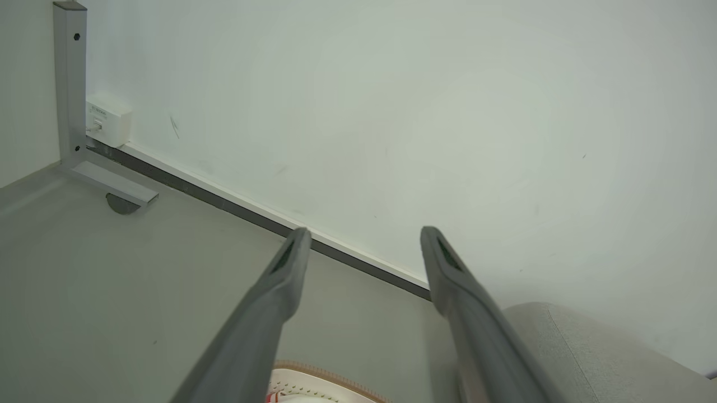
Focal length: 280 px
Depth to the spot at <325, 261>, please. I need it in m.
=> ~0.756 m
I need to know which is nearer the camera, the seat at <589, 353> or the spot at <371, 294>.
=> The seat at <589, 353>
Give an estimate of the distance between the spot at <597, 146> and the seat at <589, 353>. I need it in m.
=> ~0.417 m
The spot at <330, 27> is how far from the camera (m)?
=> ~0.484 m
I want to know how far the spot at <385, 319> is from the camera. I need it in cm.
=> ~70.5 cm
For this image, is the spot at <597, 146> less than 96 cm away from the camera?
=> Yes
